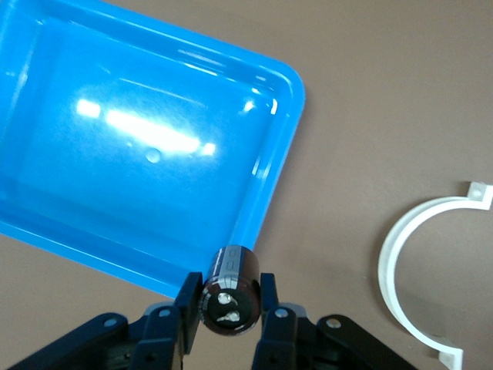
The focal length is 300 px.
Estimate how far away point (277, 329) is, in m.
0.106
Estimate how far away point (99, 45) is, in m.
0.334
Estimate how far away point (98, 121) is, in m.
0.337
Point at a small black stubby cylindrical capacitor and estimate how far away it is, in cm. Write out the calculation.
Location: (229, 291)
Endpoints: (203, 290), (259, 290)
Size in pixels = 259 - 203 = 56 px
Actual size ~ 2.6 cm
Depth = focal length * actual size / size in pixels = 300 * 2.6 / 56 = 13.9 cm
